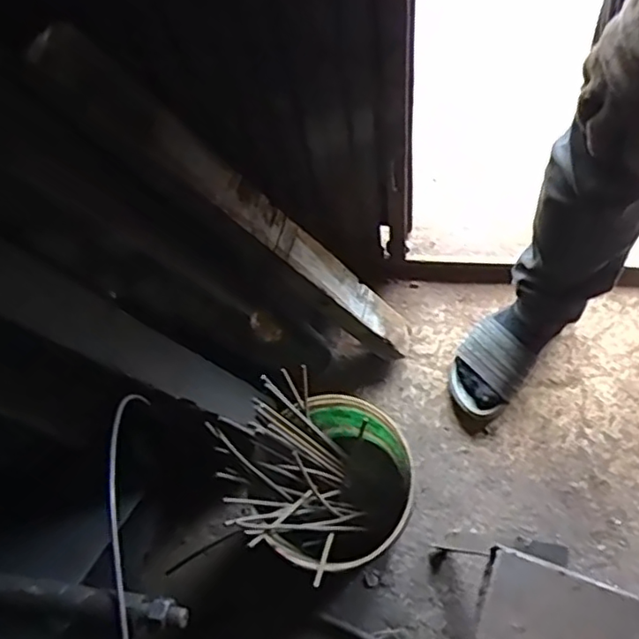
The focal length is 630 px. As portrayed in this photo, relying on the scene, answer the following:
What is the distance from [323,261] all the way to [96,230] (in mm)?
291

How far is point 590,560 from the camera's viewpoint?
82.5 cm

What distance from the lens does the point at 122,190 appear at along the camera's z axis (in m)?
0.61

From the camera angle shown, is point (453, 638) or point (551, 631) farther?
point (453, 638)

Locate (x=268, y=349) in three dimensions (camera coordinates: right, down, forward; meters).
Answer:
(-0.066, 0.038, 0.848)

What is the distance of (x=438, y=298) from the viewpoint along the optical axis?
986mm

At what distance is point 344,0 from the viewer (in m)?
0.51

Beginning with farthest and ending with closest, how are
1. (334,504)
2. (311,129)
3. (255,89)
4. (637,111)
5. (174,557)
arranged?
1. (174,557)
2. (334,504)
3. (311,129)
4. (255,89)
5. (637,111)

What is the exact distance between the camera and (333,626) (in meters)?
0.83

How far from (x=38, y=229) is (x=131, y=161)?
0.11 m

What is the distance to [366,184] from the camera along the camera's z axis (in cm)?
79.8

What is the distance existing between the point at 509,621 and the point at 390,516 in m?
0.28

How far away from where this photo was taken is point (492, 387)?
0.89 meters

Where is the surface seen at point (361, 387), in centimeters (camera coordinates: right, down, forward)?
(6.4, 10.1, 94.4)

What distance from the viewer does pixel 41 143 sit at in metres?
0.57

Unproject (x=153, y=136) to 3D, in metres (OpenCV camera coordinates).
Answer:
(-0.161, -0.179, 0.612)

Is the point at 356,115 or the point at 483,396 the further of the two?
the point at 483,396

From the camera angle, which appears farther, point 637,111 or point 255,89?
point 255,89

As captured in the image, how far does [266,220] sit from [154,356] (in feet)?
0.64

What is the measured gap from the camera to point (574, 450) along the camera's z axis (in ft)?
2.89

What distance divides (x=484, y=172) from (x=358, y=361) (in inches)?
15.54

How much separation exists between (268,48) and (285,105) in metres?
0.08

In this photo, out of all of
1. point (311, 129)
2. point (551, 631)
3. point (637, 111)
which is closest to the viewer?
point (637, 111)
